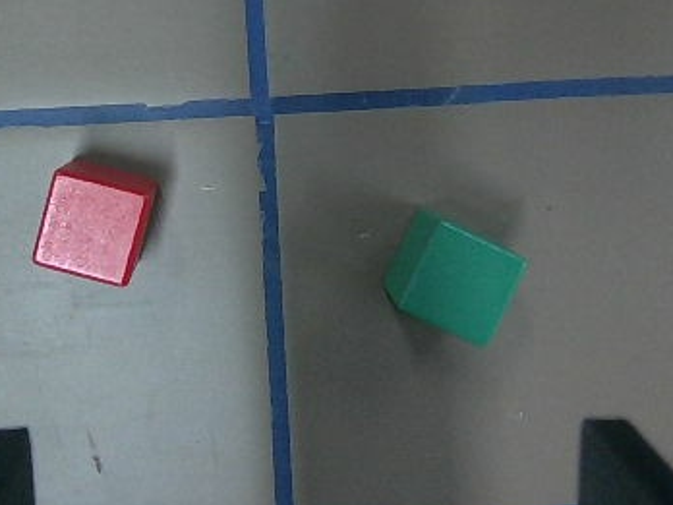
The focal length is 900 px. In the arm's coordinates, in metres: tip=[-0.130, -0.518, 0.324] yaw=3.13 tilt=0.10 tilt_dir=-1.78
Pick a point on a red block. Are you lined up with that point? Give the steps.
Red block: at (97, 213)
Where the gripper would land: (246, 216)
Offset right in the picture: about -0.074 m
Offset up in the picture: about 0.009 m
Picture right, in the arm's axes = (cos(yaw), sin(yaw)) = (cos(3.13), sin(3.13)) = (-1.000, 0.012)
Picture up, in the arm's axes = (-sin(yaw), cos(yaw)) = (-0.012, -1.000)
Move = offset right * picture right + offset up * picture up = -0.074 * (-1.000, 0.012) + 0.009 * (-0.012, -1.000) = (0.074, -0.010) m
New position = tip + move = (-0.130, -0.518) + (0.074, -0.010) = (-0.056, -0.528) m
Length of the move = sqrt(0.074^2 + (-0.010)^2) = 0.075 m
Lined up (within 0.02 m)? 0.075 >= 0.02, so no
